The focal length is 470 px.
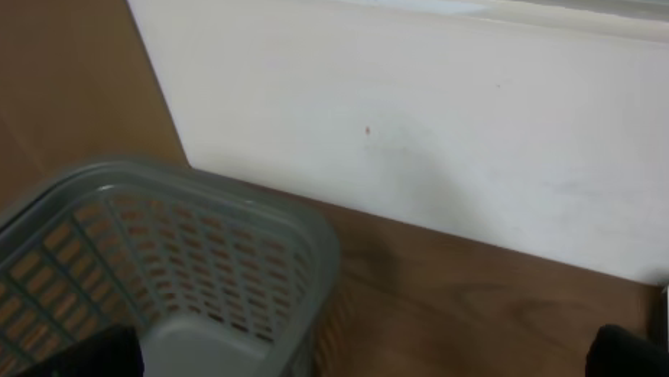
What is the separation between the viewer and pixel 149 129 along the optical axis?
29.65 inches

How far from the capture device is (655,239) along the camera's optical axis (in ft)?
1.934

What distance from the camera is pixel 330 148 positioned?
712 mm

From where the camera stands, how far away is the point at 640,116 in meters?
0.487

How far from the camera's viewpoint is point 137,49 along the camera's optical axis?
694 mm

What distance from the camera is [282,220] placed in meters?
0.408

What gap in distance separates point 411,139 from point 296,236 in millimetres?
292

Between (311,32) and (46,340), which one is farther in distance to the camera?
(311,32)

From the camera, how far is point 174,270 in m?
0.554

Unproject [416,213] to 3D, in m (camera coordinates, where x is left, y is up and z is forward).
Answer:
(-0.131, -0.039, 0.737)

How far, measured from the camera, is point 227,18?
2.023 ft

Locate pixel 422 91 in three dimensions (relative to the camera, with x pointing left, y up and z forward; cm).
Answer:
(-11.0, 12.0, 57.8)

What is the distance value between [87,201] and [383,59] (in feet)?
1.179

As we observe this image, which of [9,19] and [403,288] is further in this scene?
[403,288]

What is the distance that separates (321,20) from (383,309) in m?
0.390

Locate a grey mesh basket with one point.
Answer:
(184, 283)

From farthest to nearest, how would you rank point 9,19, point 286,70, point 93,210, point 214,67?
point 214,67, point 286,70, point 9,19, point 93,210

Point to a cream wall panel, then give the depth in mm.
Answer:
[474, 140], 597 mm

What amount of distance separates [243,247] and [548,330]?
42.2 centimetres
